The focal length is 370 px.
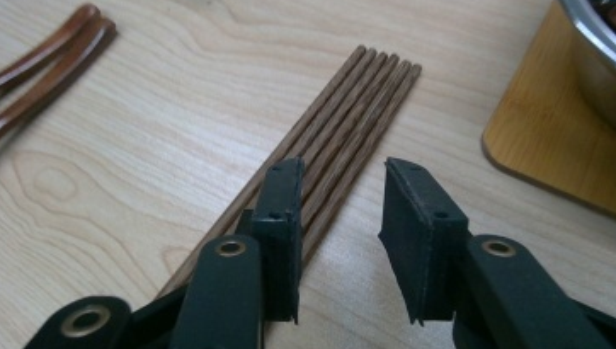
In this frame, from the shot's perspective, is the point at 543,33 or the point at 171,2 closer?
the point at 543,33

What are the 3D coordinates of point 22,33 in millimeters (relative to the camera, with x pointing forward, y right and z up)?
(218, -170, 84)

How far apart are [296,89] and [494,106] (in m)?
0.086

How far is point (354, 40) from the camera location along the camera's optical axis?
18.2cm

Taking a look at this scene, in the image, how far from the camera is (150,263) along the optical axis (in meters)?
0.140

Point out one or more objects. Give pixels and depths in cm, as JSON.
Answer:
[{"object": "wooden coaster", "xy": [565, 147], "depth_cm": 13.7}, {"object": "steel bowl", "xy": [613, 55], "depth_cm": 9.8}]

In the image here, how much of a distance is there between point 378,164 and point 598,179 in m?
0.078

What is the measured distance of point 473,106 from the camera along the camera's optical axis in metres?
0.155

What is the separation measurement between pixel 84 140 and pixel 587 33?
199mm

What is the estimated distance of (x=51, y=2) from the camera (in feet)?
0.755

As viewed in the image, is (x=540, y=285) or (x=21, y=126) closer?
(x=540, y=285)

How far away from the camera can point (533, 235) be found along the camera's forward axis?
127 mm

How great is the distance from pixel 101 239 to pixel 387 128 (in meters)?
0.124

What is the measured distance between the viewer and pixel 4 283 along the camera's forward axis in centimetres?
14.4

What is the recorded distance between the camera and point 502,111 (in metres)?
0.148

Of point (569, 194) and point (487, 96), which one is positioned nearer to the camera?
point (569, 194)

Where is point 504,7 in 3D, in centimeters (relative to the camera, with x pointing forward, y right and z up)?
(18.0, 9.8, 8.3)

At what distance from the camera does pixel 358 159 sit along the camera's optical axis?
0.481ft
